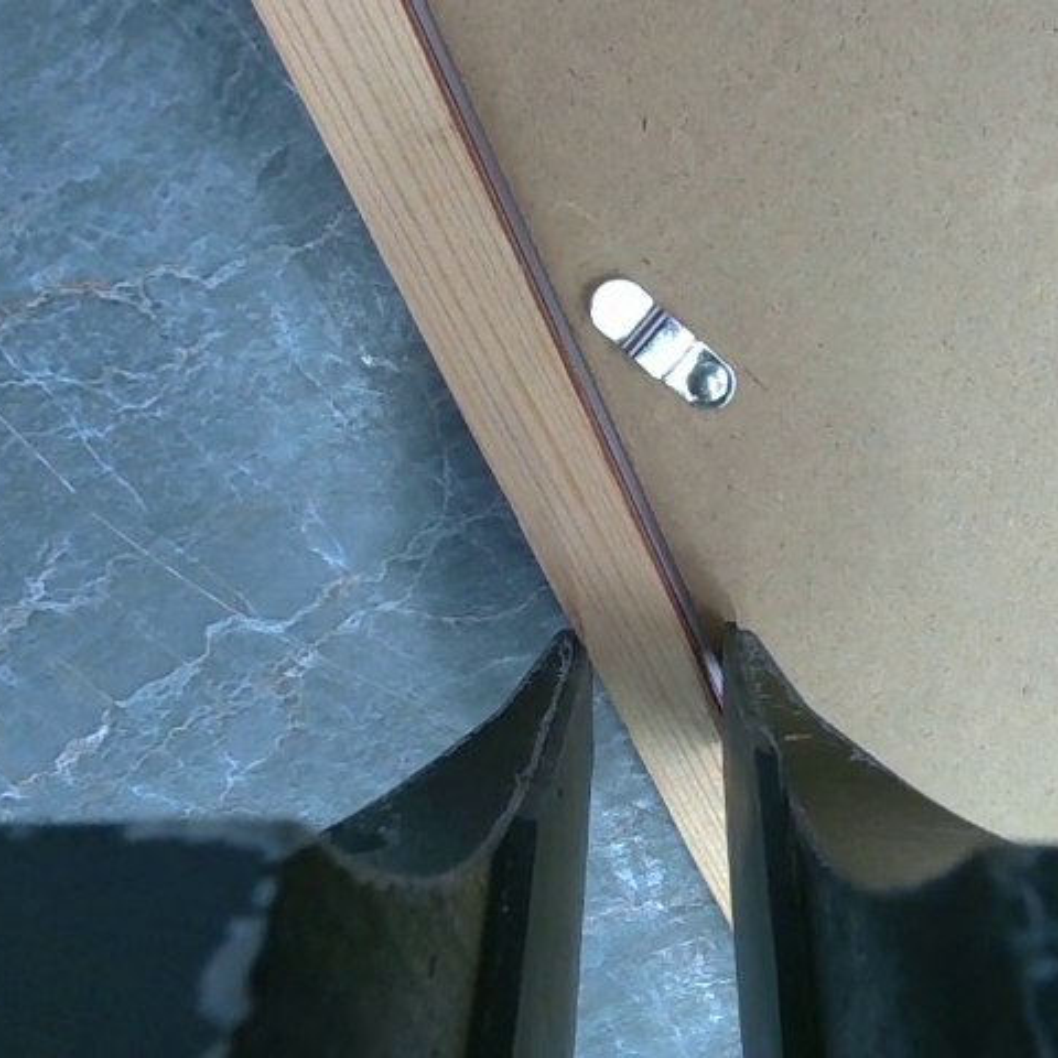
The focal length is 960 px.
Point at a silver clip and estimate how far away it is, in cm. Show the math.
Location: (633, 320)
Edges: (595, 287), (729, 403)
Span in pixels = sqrt((729 - 595)**2 + (403 - 287)**2) = 177 px
True span ~ 2.6 cm
Distance from the camera = focal length * true span / span in pixels = 960 * 2.6 / 177 = 14.1 cm
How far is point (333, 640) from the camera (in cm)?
15.2
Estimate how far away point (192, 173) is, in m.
0.120
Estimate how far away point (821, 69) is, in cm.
12.4
